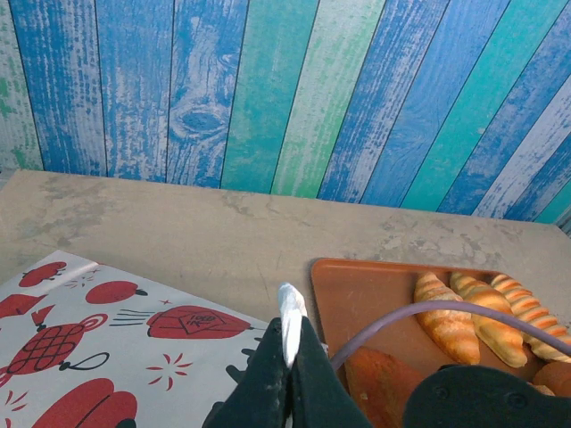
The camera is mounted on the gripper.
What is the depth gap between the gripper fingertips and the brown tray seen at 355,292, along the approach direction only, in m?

about 0.33 m

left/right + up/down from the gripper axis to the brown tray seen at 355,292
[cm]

right by 10 cm and down by 26 cm

